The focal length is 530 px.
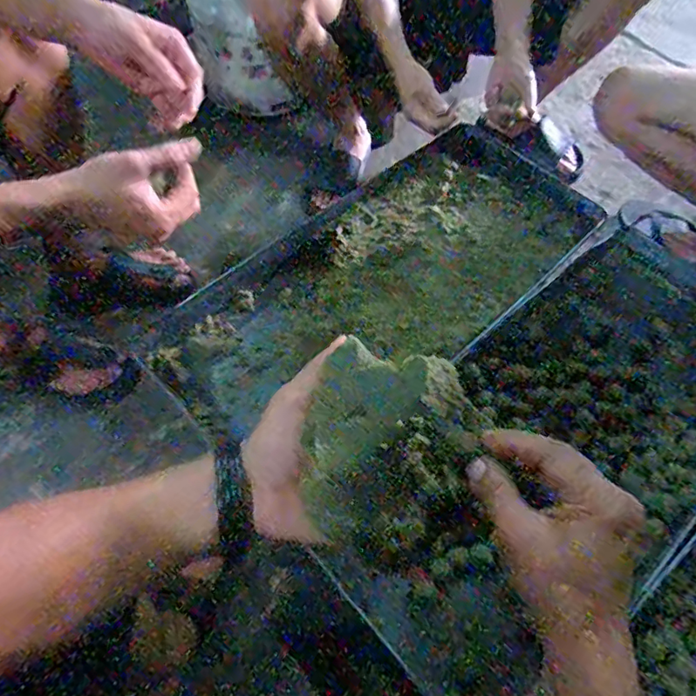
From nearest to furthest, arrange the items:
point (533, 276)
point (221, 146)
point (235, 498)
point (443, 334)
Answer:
point (235, 498), point (443, 334), point (533, 276), point (221, 146)

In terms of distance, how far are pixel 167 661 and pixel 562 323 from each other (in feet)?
2.679

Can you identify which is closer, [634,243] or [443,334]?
[443,334]

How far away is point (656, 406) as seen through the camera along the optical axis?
83.7cm

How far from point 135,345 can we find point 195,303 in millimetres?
118

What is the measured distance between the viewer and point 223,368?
0.912 m

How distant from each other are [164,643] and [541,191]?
103.2cm

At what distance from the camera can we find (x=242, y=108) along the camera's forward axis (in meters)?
1.056

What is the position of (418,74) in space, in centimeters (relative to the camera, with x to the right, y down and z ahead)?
(13.4, -52.1, 100.9)

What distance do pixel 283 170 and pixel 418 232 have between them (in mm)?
313

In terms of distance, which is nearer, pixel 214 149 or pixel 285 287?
pixel 285 287

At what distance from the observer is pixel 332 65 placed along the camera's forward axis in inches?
39.01

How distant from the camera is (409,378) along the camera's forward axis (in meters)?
0.329

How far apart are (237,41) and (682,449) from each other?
42.61 inches

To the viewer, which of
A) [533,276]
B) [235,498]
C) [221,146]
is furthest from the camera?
[221,146]

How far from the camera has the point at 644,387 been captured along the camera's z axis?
33.71 inches

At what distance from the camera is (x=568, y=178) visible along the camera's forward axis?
3.662ft

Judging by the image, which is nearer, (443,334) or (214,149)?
(443,334)

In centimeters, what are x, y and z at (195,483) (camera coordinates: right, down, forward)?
(-9.4, 8.4, 32.7)

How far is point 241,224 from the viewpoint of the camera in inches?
43.91

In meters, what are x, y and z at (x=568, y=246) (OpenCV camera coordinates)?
(0.412, -0.190, 0.992)

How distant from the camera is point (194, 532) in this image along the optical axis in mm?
323

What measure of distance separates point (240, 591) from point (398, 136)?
0.947 metres
